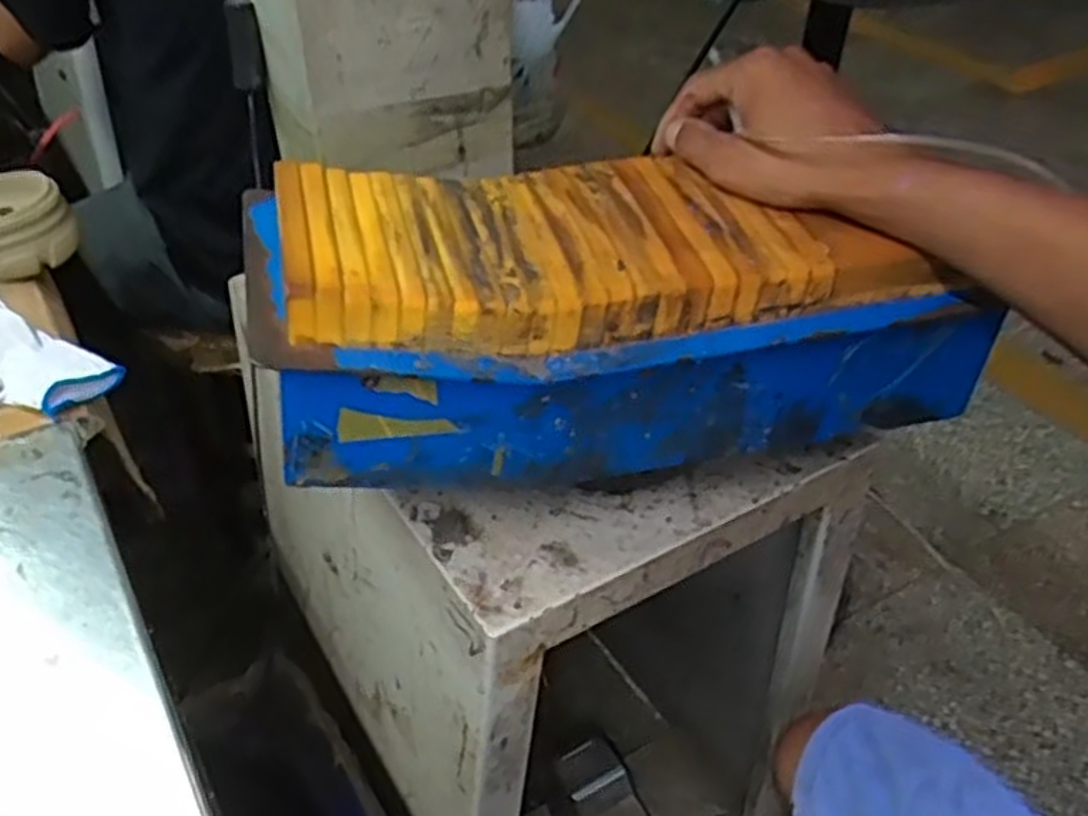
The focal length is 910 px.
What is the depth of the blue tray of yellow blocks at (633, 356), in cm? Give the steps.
Edges: (264, 322), (1002, 313)
Real size ~ 41.4 cm
Apparent size = sqrt((1002 - 264)**2 + (322 - 313)**2) = 738 px
Depth = focal length * real size / apparent size = 910 * 41.4 / 738 = 51.0 cm
